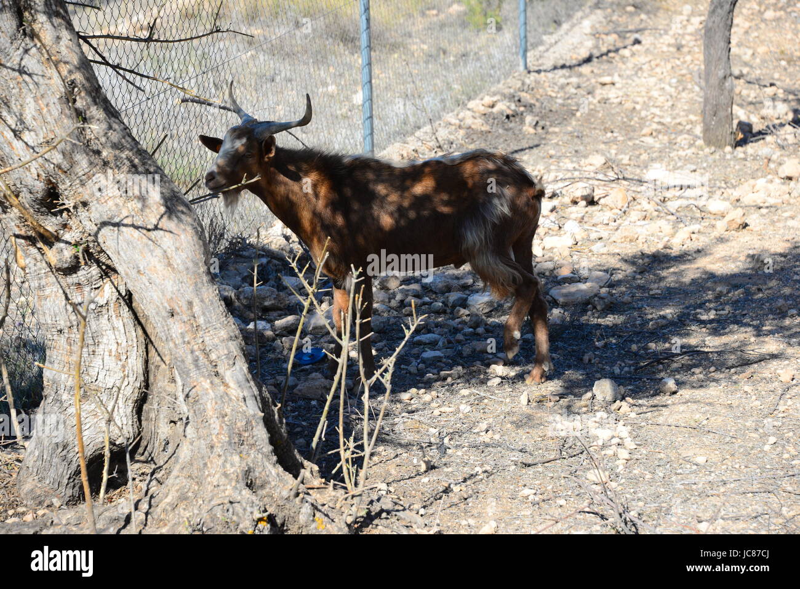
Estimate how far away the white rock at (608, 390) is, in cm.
980.5
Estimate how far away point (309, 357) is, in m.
11.55
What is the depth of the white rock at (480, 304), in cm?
1313.3
